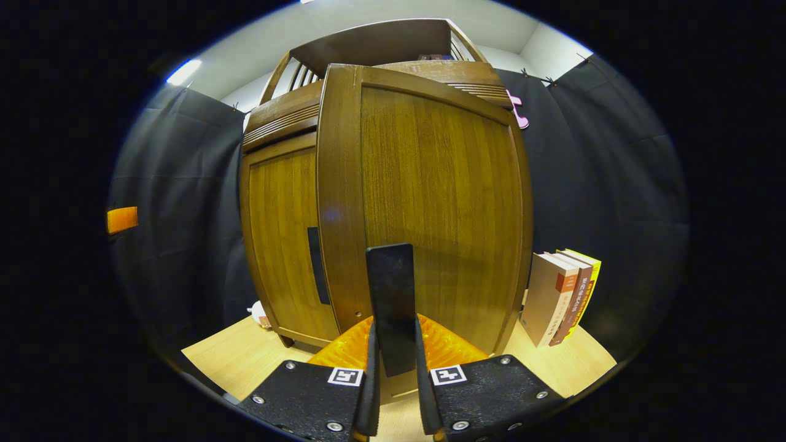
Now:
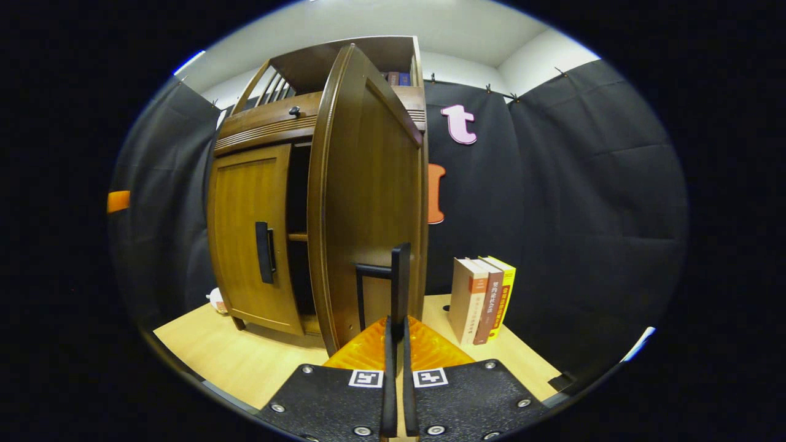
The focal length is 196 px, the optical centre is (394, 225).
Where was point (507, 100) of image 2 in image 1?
[545, 84]
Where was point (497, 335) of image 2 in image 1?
[571, 334]
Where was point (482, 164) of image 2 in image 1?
[538, 149]
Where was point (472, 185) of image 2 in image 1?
[533, 173]
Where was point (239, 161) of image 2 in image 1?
[277, 150]
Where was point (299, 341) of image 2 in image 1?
hidden
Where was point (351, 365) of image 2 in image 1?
on the gripper
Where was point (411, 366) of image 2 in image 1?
on the gripper
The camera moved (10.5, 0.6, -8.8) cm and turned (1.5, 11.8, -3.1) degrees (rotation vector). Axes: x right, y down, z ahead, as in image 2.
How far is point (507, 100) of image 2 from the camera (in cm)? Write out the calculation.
Match in image 1: (545, 84)
Lens distortion: too large to triangulate
Estimated depth ≈ 97.9 cm
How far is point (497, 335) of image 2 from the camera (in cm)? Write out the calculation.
Match in image 1: (571, 334)
Lens distortion: too large to triangulate
Estimated depth ≈ 48.9 cm
